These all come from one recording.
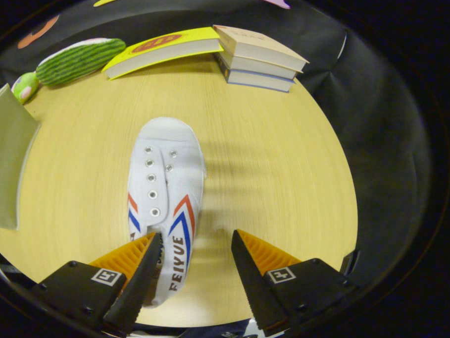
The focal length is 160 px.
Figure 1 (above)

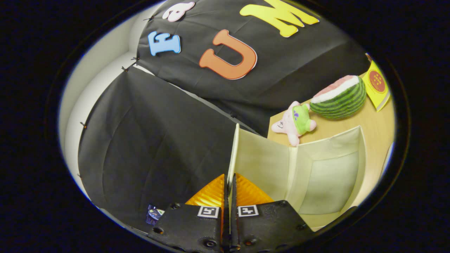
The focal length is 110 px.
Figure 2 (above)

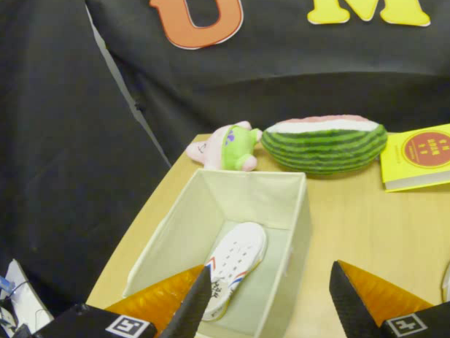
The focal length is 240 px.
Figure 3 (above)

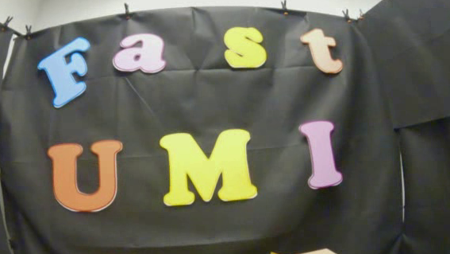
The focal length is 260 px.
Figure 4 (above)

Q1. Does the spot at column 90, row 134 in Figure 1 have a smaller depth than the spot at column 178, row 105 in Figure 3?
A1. yes

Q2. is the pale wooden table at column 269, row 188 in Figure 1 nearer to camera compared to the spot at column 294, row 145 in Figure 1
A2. yes

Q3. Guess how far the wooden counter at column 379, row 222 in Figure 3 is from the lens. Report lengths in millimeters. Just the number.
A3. 364

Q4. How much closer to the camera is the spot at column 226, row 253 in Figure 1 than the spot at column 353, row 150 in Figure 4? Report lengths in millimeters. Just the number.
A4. 837

